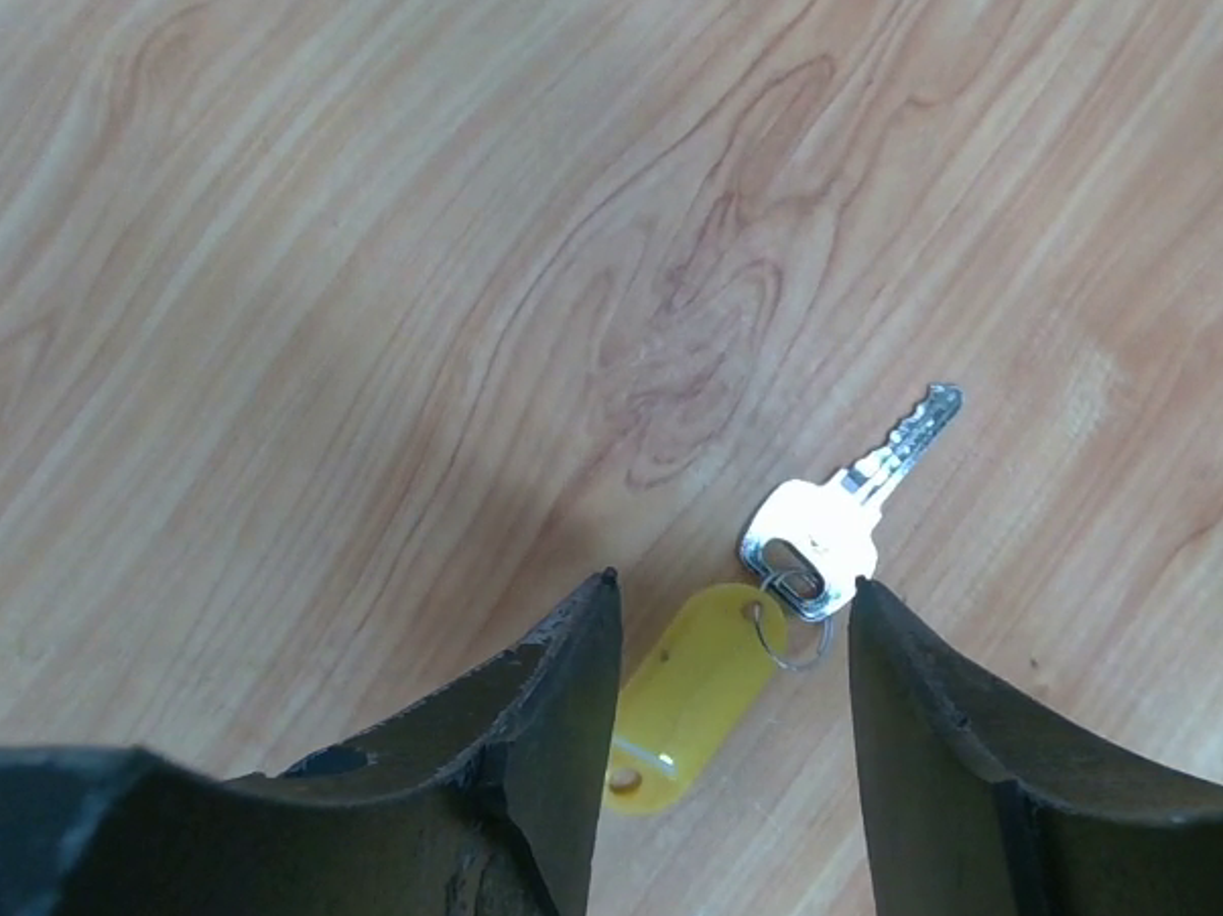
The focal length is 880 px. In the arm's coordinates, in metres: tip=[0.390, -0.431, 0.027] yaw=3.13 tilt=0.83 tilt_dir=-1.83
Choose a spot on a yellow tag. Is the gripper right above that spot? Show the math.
Yellow tag: at (691, 697)
Where the gripper would land: (724, 586)
Gap right in the picture ≈ -0.005 m
Gap up in the picture ≈ -0.021 m
Picture right, in the arm's axes = (cos(yaw), sin(yaw)) = (cos(3.13), sin(3.13)) = (-1.000, 0.012)
Picture up, in the arm's axes = (-sin(yaw), cos(yaw)) = (-0.012, -1.000)
Move = gap right * picture right + gap up * picture up = -0.005 * (-1.000, 0.012) + (-0.021) * (-0.012, -1.000) = (0.005, 0.021) m
Goal = tip + move = (0.390, -0.431) + (0.005, 0.021) = (0.395, -0.410) m
Length of the move = sqrt(0.005^2 + 0.021^2) = 0.022 m
Lined up (within 0.02 m)? 0.022 >= 0.02, so no
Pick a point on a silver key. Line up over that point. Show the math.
Silver key: at (846, 508)
Where the gripper would land: (724, 586)
Gap right in the picture ≈ 0.026 m
Gap up in the picture ≈ 0.012 m
Picture right, in the arm's axes = (cos(yaw), sin(yaw)) = (cos(3.13), sin(3.13)) = (-1.000, 0.012)
Picture up, in the arm's axes = (-sin(yaw), cos(yaw)) = (-0.012, -1.000)
Move = gap right * picture right + gap up * picture up = 0.026 * (-1.000, 0.012) + 0.012 * (-0.012, -1.000) = (-0.026, -0.012) m
Goal = tip + move = (0.390, -0.431) + (-0.026, -0.012) = (0.364, -0.443) m
Length of the move = sqrt((-0.026)^2 + (-0.012)^2) = 0.029 m
Lined up before the move (within 0.02 m)? 0.029 >= 0.02, so no
